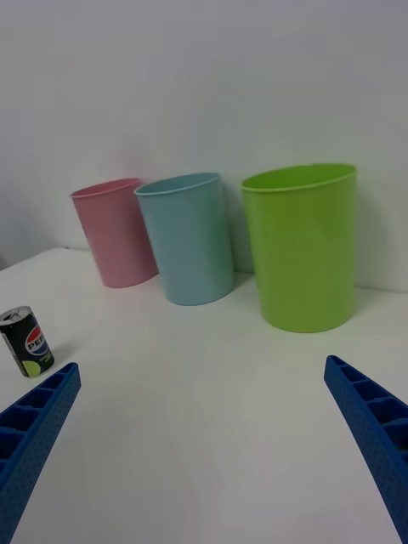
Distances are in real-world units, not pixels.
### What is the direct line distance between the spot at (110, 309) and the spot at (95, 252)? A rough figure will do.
6 inches

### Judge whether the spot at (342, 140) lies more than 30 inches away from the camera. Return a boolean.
False

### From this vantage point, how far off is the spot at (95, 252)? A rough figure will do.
29 inches

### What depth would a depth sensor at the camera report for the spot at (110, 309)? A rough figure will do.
27 inches

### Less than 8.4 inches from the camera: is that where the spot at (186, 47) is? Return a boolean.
False

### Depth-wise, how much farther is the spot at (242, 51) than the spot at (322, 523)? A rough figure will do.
8 inches

